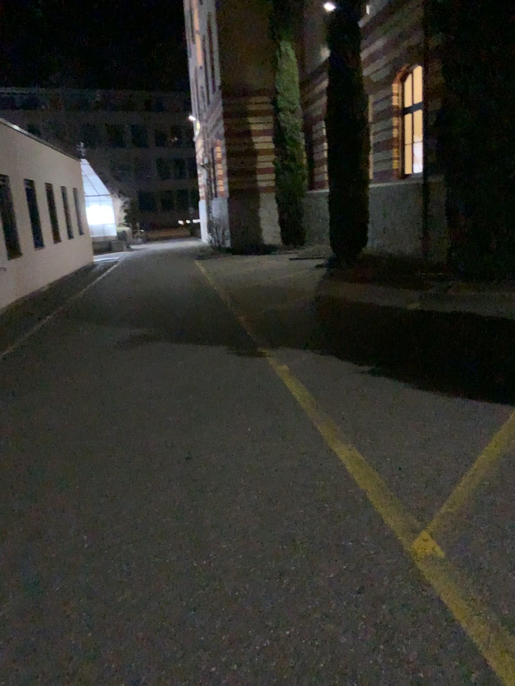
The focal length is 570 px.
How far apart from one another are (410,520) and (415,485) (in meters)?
0.33

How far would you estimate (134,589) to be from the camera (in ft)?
7.89

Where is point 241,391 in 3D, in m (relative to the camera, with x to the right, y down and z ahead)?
(-0.13, 0.48, 4.88)

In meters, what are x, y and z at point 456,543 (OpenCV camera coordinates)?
(0.87, 0.91, 2.50)

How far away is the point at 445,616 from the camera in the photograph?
6.78 ft

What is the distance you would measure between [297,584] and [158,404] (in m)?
2.61

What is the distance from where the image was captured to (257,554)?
2.57 metres

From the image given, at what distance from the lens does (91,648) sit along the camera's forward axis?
2094 mm

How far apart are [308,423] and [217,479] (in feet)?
3.19

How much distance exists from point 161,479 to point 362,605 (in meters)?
1.55

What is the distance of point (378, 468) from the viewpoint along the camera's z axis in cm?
327

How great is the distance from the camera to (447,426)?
3.78 metres

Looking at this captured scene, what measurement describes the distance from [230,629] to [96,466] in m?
1.80

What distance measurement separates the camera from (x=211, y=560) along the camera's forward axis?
2561 millimetres

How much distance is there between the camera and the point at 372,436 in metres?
3.73

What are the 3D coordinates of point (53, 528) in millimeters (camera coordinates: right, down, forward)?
(-1050, 998, 2957)

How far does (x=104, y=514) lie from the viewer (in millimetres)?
3039
